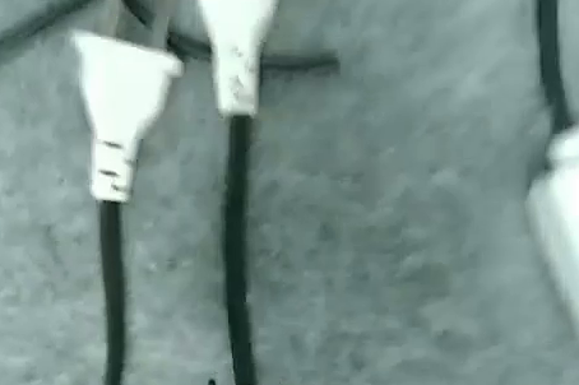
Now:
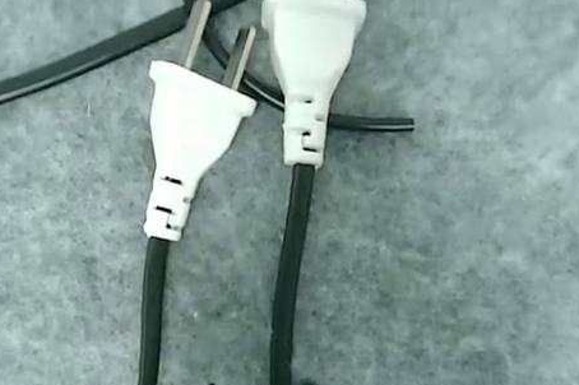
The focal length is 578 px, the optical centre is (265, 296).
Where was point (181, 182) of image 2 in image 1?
[119, 146]
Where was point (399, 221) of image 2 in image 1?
[334, 153]
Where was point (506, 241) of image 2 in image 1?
[436, 161]
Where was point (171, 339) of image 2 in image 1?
[133, 293]
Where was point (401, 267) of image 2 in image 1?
[339, 197]
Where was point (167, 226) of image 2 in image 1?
[114, 188]
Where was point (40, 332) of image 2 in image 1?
[12, 299]
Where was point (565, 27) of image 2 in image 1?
out of view
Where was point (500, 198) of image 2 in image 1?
[425, 119]
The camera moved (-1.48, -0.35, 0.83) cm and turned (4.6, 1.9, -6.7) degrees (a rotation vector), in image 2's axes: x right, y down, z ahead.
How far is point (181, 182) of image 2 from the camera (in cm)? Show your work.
Same point in image 1: (119, 146)
Lens distortion: small
Without the rotation = (119, 146) rotated by (-4.6, -1.9, 6.7) degrees = (117, 177)
Shift in x = 117 - 181 = -64 px
Pixels from centre = 117 - 265 = -148 px
Depth = (focal length * move right - pixels from centre * move ahead) / shift = (578 * (-1.48) - (-148) * 0.83) / (-64) = (-855.44 - (-122.84)) / (-64) = -732.6 / (-64) = 11.4 cm
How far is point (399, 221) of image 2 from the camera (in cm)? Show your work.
Same point in image 1: (334, 153)
Lens distortion: small
Without the rotation = (334, 153) rotated by (-4.6, -1.9, 6.7) degrees = (327, 209)
Shift in x = 327 - 399 = -72 px
Pixels from centre = 327 - 265 = 62 px
Depth = (focal length * move right - pixels from centre * move ahead) / shift = (578 * (-1.48) - 62 * 0.83) / (-72) = (-855.44 - 51.46) / (-72) = -906.9 / (-72) = 12.6 cm
